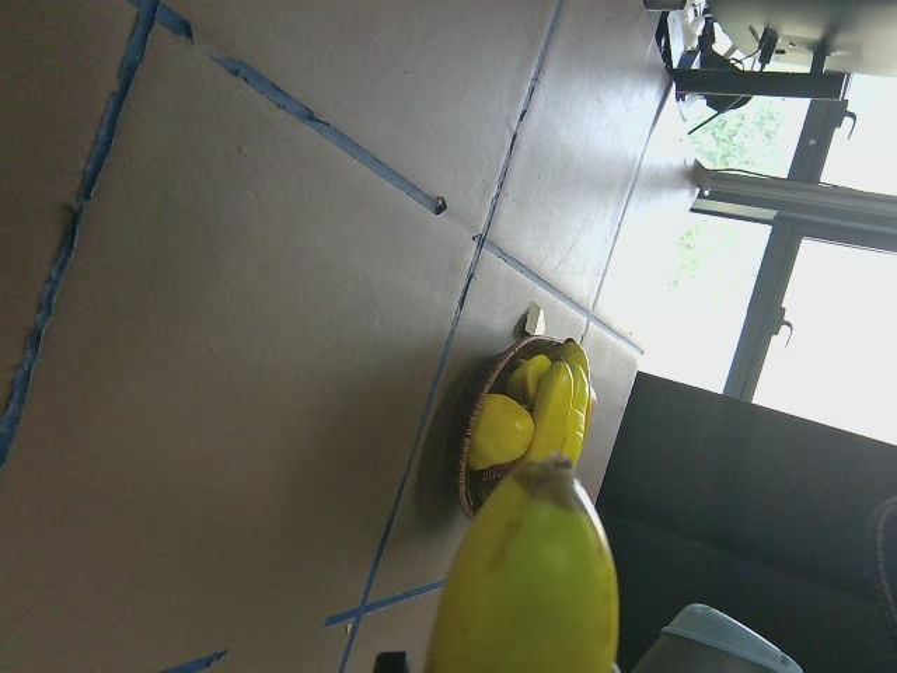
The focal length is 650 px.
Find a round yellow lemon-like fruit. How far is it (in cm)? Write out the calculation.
Pixel: (502, 428)
Edge pixels: (498, 462), (507, 397)
Size in pixels = sqrt((507 - 498)^2 + (462 - 397)^2) = 66 px
True size: about 6.9 cm
Distance = focal length * true size / size in pixels = 650 * 6.9 / 66 = 68.0 cm
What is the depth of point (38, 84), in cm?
29.1
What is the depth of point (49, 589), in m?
0.360
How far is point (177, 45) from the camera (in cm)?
34.0
